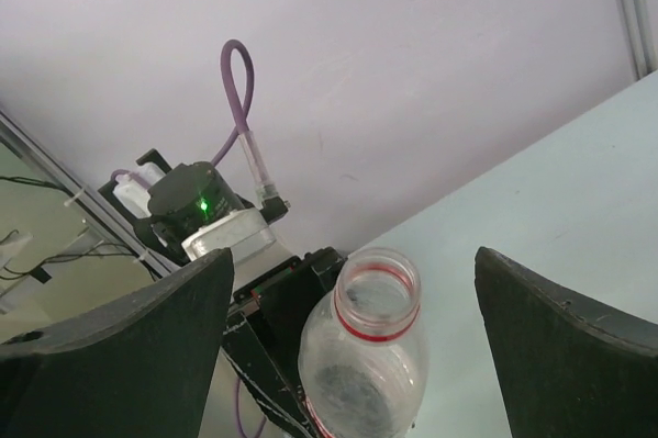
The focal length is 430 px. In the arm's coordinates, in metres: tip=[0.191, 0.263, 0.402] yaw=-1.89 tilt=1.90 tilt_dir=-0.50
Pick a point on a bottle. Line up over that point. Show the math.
Bottle: at (363, 359)
Where the gripper would land: (372, 285)
Gap right in the picture ≈ -0.023 m
Gap up in the picture ≈ 0.003 m
Picture right, in the arm's axes = (cos(yaw), sin(yaw)) = (cos(-1.89), sin(-1.89)) = (-0.314, -0.949)
Picture up, in the arm's axes = (-sin(yaw), cos(yaw)) = (0.949, -0.314)
Move = gap right * picture right + gap up * picture up = -0.023 * (-0.314, -0.949) + 0.003 * (0.949, -0.314) = (0.010, 0.021) m
New position = tip + move = (0.191, 0.263) + (0.010, 0.021) = (0.201, 0.284) m
Distance to move = sqrt(0.010^2 + 0.021^2) = 0.023 m
Lined up to begin with (within 0.02 m)? 0.023 >= 0.02, so no
